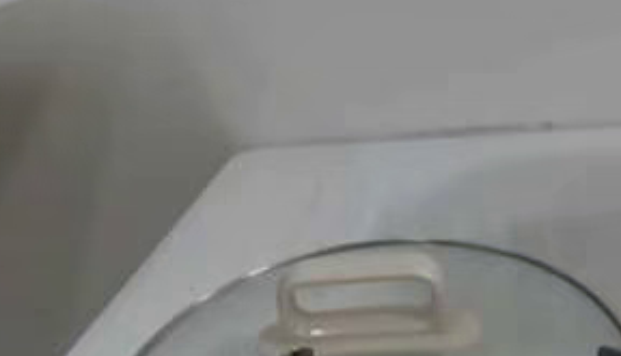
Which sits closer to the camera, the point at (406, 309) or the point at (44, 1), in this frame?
point at (406, 309)
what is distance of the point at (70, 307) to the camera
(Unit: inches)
35
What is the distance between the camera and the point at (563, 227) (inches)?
19
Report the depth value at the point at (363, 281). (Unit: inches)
14
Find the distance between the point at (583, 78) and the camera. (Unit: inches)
26
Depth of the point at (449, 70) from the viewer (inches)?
27
